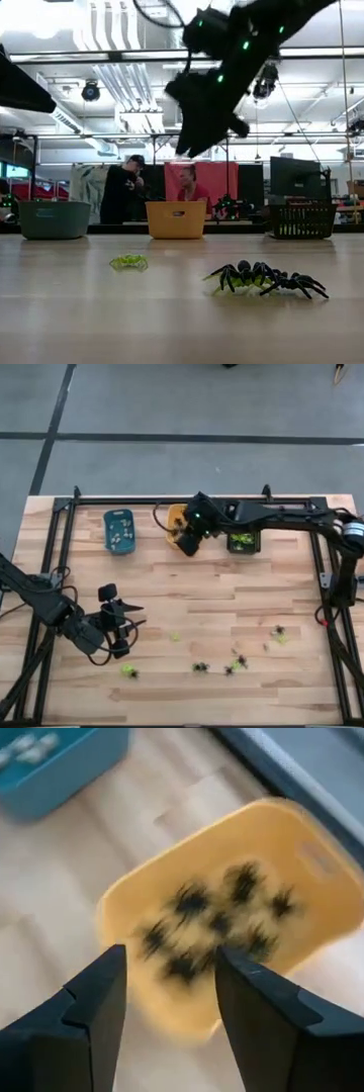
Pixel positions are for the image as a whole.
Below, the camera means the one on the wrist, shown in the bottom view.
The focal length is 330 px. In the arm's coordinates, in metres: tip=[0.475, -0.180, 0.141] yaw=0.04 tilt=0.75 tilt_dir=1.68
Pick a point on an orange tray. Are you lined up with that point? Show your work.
Orange tray: at (319, 865)
Going straight down, the gripper lands at: (174, 1005)
Offset right in the picture ≈ 0.101 m
Offset up in the picture ≈ 0.086 m
Picture right, in the arm's axes = (cos(yaw), sin(yaw)) = (cos(0.04), sin(0.04)) = (0.999, 0.040)
Picture up, in the arm's axes = (-sin(yaw), cos(yaw)) = (-0.040, 0.999)
Move = offset right × picture right + offset up × picture up = 0.101 × (0.999, 0.040) + 0.086 × (-0.040, 0.999) = (0.097, 0.090) m
Target = tip + move = (0.475, -0.180) + (0.097, 0.090) = (0.572, -0.090) m
Distance to move = √(0.097² + 0.090²) = 0.132 m
Lined up (within 0.02 m)? 0.132 ≥ 0.02, so no
